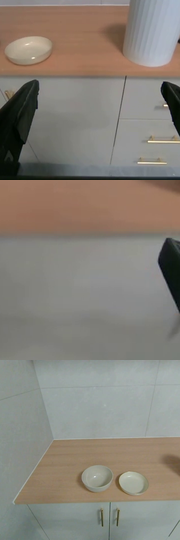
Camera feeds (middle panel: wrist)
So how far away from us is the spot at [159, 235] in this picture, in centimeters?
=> About 44.5 centimeters
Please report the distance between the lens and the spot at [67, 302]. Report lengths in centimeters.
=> About 49.6 centimeters
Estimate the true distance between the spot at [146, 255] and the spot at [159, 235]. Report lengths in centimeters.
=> About 2.9 centimeters
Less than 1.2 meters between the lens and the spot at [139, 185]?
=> Yes
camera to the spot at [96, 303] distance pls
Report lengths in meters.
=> About 0.505 meters
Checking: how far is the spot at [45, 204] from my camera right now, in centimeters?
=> About 44.1 centimeters
